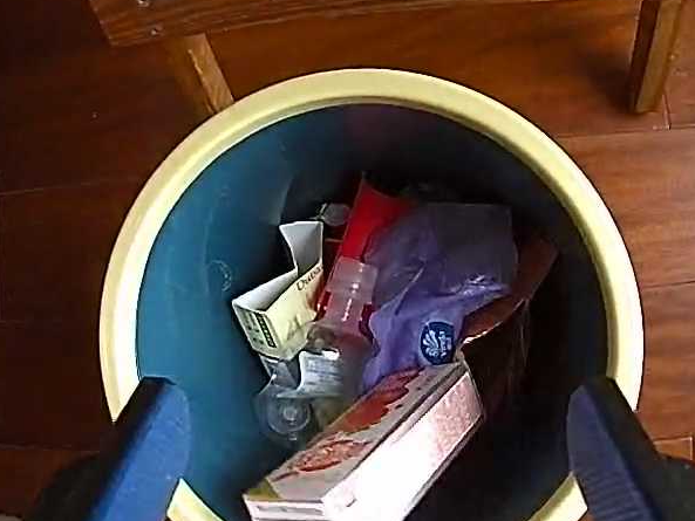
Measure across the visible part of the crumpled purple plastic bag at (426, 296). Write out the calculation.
True span ≈ 7.8 cm
Edge pixels: (373, 293), (495, 302)
Span in pixels = sqrt((495 - 373)^2 + (302 - 293)^2) = 122 px
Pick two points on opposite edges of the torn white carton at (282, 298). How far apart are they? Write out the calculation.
True span ≈ 8.8 cm
Edge pixels: (251, 348), (323, 235)
Span in pixels = sqrt((323 - 251)^2 + (348 - 235)^2) = 134 px
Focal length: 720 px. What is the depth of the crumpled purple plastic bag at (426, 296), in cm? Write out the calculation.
Depth = focal length * true span / span in pixels = 720 * 7.8 / 122 = 46.0 cm
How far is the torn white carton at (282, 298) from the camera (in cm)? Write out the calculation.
Depth = focal length * true span / span in pixels = 720 * 8.8 / 134 = 47.3 cm
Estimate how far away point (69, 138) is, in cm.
65.6
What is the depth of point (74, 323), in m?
0.632
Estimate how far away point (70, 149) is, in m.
0.655
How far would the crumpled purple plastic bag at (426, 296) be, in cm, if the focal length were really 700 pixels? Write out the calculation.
Depth = focal length * true span / span in pixels = 700 * 7.8 / 122 = 44.8 cm
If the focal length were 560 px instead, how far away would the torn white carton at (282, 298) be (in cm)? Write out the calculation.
Depth = focal length * true span / span in pixels = 560 * 8.8 / 134 = 36.8 cm
